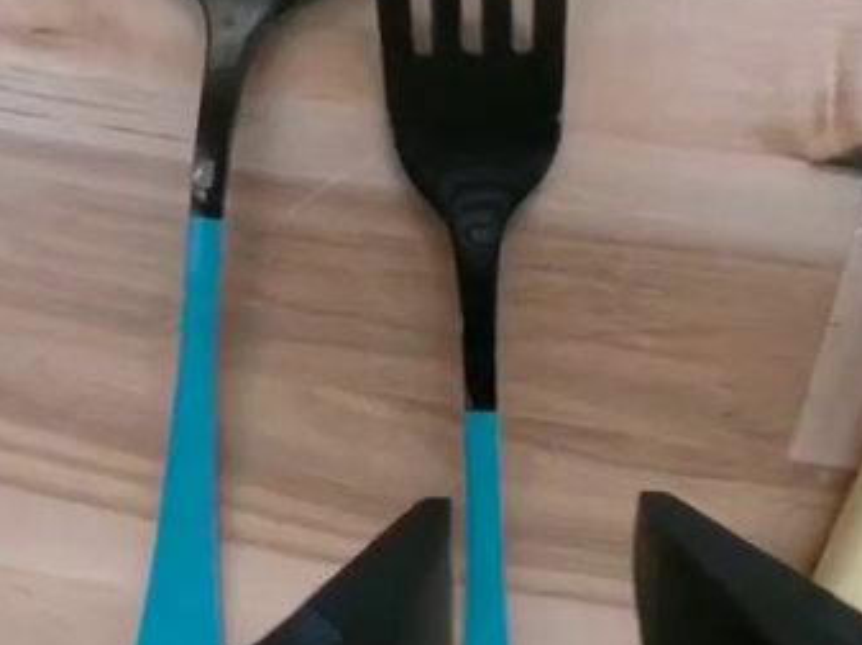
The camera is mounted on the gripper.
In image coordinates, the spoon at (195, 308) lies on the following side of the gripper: left.
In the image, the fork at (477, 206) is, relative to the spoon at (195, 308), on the right.
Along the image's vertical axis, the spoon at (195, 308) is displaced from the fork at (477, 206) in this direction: down.
